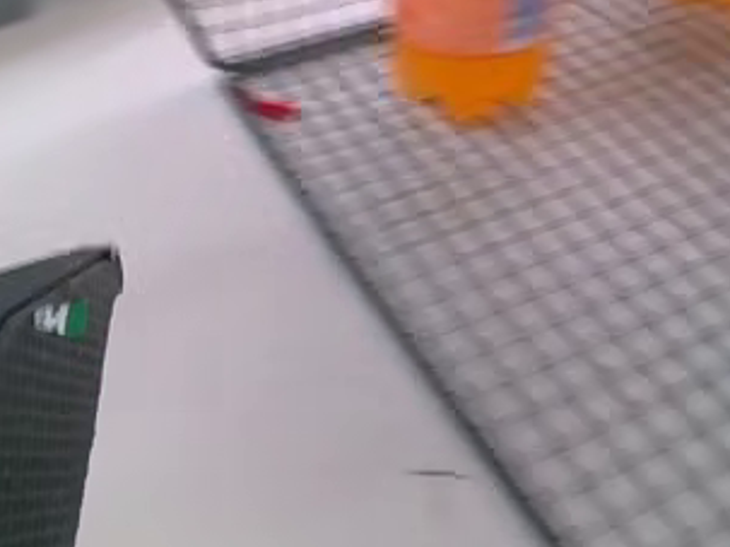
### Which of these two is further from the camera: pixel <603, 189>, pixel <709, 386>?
Pixel <603, 189>.

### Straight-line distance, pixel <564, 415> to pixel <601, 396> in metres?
Around 0.013 metres.

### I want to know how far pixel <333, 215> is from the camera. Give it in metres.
Around 0.323 metres.

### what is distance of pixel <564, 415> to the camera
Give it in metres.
Around 0.261 metres.

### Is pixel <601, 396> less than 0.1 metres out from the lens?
No.

